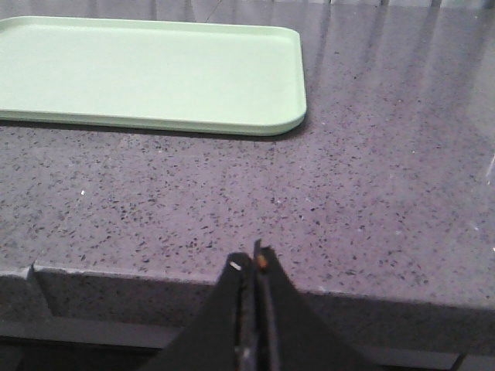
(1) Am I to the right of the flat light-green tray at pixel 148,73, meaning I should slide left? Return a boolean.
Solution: True
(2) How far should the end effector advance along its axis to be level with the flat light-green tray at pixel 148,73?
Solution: About 28.1 centimeters.
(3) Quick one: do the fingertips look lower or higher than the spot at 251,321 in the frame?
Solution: Higher.
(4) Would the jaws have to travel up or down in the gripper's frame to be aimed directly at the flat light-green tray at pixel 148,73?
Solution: Up.
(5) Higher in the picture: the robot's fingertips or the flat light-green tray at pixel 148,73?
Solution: The flat light-green tray at pixel 148,73.
